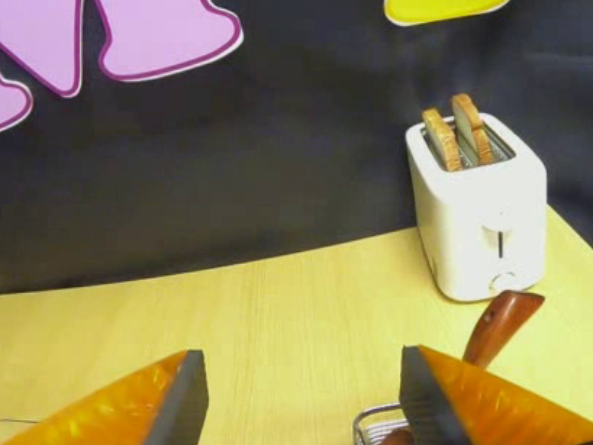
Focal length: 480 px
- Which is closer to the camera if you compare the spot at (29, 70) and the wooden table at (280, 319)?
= spot at (29, 70)
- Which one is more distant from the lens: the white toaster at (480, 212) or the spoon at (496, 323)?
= white toaster
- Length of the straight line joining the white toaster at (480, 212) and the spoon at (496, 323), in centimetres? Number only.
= 20.1
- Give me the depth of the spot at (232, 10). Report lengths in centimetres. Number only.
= 40.9
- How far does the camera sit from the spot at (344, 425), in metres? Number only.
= 0.400
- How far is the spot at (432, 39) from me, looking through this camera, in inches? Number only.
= 18.9
